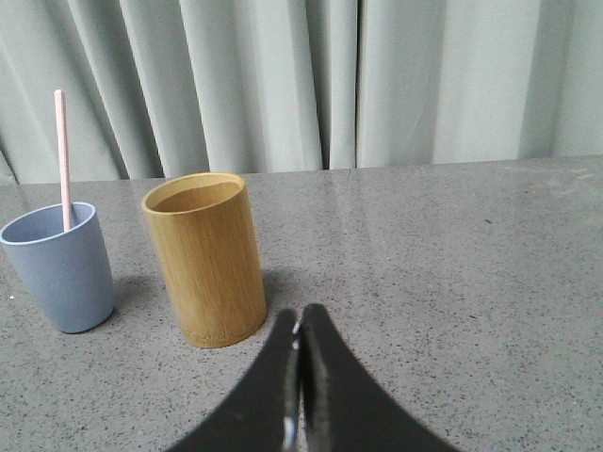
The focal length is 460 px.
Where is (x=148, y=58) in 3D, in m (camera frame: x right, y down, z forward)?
(-0.228, -0.237, 0.709)

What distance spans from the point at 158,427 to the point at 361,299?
19.8 cm

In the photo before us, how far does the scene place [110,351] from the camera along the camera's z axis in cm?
40.2

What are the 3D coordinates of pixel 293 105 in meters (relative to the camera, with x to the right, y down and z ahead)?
(-0.007, -0.164, 0.698)

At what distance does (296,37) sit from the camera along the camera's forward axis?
0.655 meters

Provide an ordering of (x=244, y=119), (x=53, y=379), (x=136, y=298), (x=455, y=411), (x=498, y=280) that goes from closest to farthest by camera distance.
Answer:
(x=455, y=411), (x=53, y=379), (x=498, y=280), (x=136, y=298), (x=244, y=119)

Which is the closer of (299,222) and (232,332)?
(232,332)

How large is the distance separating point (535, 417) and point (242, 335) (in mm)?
220

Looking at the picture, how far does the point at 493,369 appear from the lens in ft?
1.105

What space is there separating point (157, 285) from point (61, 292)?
10.2cm

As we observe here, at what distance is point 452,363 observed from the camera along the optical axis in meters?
0.346

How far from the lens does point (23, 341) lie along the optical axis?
428 millimetres

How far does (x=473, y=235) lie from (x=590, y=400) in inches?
8.79

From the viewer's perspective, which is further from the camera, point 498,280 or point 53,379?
point 498,280

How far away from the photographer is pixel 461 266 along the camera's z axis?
456mm

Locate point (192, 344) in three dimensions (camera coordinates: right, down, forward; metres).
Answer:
(-0.090, 0.109, 0.395)

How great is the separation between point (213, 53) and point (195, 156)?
0.184 meters

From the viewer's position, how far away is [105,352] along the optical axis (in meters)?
0.402

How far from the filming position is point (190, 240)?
34.1 centimetres

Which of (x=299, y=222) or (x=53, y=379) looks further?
(x=299, y=222)

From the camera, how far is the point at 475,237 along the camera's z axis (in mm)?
502

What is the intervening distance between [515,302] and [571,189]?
0.255 metres

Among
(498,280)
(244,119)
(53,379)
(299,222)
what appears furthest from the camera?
(244,119)
